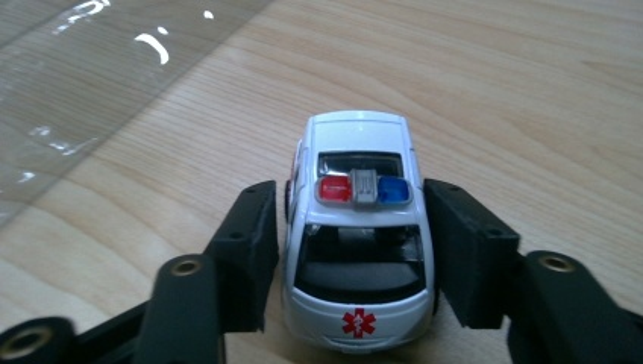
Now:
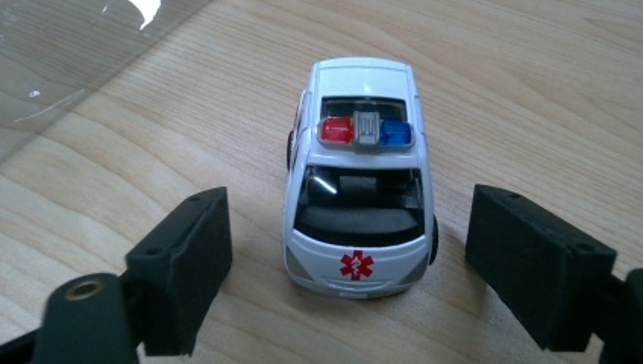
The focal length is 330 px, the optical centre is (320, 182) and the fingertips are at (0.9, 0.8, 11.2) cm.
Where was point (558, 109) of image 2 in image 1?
[563, 161]
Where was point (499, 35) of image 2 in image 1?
[497, 82]
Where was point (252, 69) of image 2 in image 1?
[247, 126]
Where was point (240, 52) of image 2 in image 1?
[235, 108]
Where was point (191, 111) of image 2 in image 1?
[185, 174]
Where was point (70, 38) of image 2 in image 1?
[66, 99]
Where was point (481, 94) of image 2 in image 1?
[481, 147]
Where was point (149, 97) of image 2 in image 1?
[142, 160]
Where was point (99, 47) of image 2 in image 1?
[94, 108]
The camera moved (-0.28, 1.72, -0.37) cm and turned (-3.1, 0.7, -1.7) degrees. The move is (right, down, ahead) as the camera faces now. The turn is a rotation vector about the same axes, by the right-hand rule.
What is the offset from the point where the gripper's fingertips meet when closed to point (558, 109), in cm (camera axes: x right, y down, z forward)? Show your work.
In image 1: (563, 161)
Lens distortion: small
With the camera's turn undone = (563, 161) rotated by (3.1, -0.7, 1.7) degrees = (559, 150)
Parallax in y = 150 − 109 = 41 px
Pixels from centre = 150 − 182 = -32 px
Depth = (focal length × move down − pixels from centre × move ahead) ÷ parallax = (330 × 1.72 − (-32) × (-0.37)) ÷ 41 = (567.6 − 11.84) ÷ 41 = 555.76 ÷ 41 = 13.6 cm
Right of the camera = (x − centre x) × depth ÷ focal length = (558 − 320) × 13.6 ÷ 330 = 9.8 cm
Down from the camera = (y − centre y) × depth ÷ focal length = (109 − 182) × 13.6 ÷ 330 = -3.0 cm
Offset = (right, down, depth) − fingertips = (9.8, -3.0, 13.6) − (0.9, 0.8, 11.2) = (8.9, -3.8, 2.4) cm
Between the fingers? no
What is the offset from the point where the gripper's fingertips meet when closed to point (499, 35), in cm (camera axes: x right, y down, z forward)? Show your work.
In image 1: (497, 82)
Lens distortion: small
With the camera's turn undone = (497, 82) rotated by (3.1, -0.7, 1.7) degrees = (498, 68)
Parallax in y = 68 − 35 = 33 px
Pixels from centre = 68 − 182 = -114 px
Depth = (focal length × move down − pixels from centre × move ahead) ÷ parallax = (330 × 1.72 − (-114) × (-0.37)) ÷ 33 = (567.6 − 42.18) ÷ 33 = 525.42 ÷ 33 = 15.9 cm
Right of the camera = (x − centre x) × depth ÷ focal length = (499 − 320) × 15.9 ÷ 330 = 8.6 cm
Down from the camera = (y − centre y) × depth ÷ focal length = (35 − 182) × 15.9 ÷ 330 = -7.1 cm
Offset = (right, down, depth) − fingertips = (8.6, -7.1, 15.9) − (0.9, 0.8, 11.2) = (7.7, -7.9, 4.7) cm
Between the fingers? no
